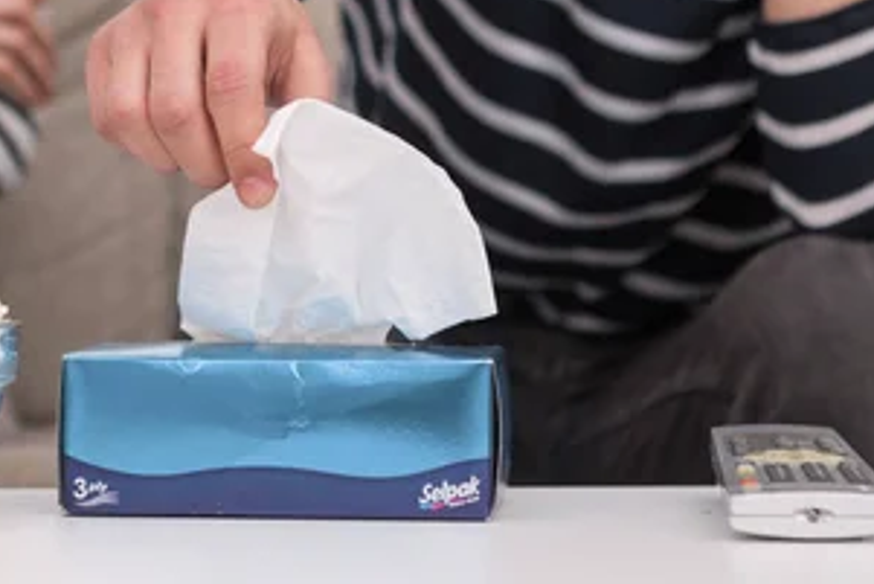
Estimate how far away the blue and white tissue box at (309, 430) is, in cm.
185.9
